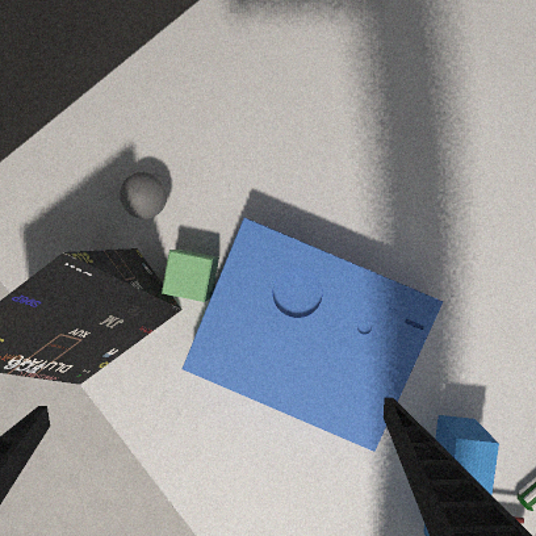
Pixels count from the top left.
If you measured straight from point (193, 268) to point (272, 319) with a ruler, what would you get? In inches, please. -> about 3 inches
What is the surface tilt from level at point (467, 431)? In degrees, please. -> about 90°
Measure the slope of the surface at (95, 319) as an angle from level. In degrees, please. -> about 65°
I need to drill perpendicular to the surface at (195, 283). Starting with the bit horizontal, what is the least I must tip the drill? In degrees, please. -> about 90°
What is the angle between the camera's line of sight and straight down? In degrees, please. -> about 5°
